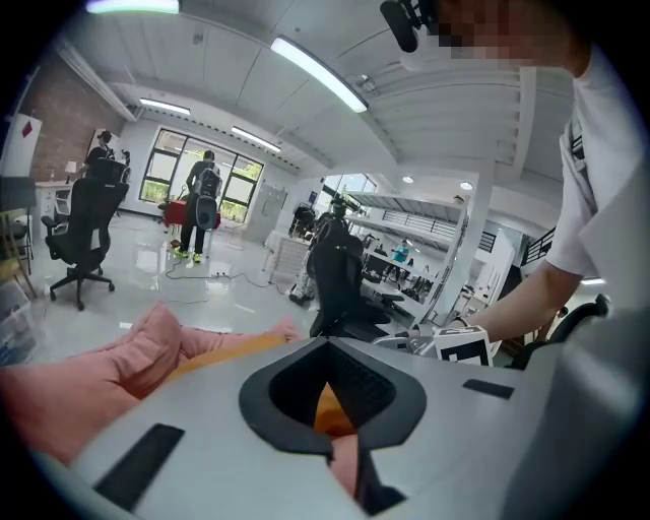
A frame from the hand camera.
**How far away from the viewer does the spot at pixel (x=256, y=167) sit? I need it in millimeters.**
About 4658 millimeters.

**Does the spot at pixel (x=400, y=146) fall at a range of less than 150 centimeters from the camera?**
No

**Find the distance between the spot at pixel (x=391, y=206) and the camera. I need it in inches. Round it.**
Roughly 97 inches from the viewpoint.

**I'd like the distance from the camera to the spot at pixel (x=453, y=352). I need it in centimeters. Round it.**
13 centimeters.

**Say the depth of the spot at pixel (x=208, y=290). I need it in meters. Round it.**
Roughly 1.63 meters.

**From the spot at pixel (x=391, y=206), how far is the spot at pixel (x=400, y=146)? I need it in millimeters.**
1108 millimeters or so.

